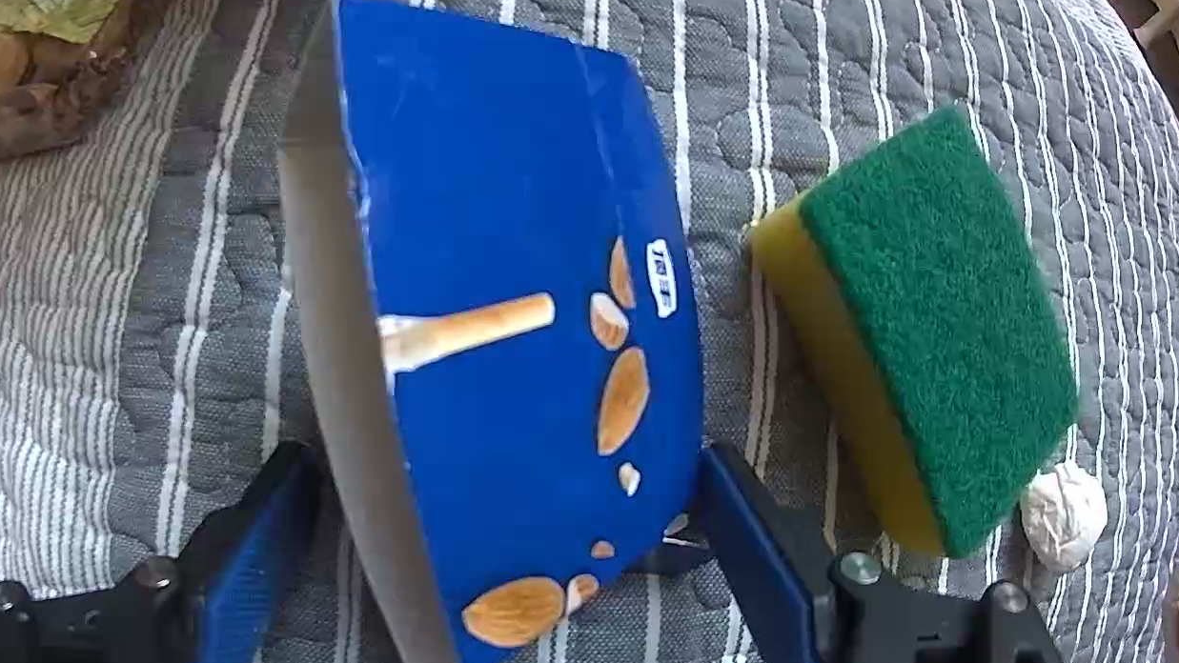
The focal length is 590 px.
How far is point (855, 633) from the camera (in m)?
0.058
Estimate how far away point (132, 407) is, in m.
0.112
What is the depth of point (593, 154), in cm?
9.3
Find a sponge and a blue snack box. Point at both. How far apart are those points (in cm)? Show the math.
Sponge: pixel (922, 331), depth ≈ 9.2 cm
Blue snack box: pixel (502, 322), depth ≈ 7.8 cm
Gap in the image plane ≈ 8.0 cm
Depth gap = 9.2 - 7.8 = 1.4 cm
Straight-line distance = √(gap in the image plane² + depth gap²) = √(8.0² + 1.4²) = 8.1 cm
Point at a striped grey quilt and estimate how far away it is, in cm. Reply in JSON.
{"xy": [721, 36], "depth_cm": 13.1}
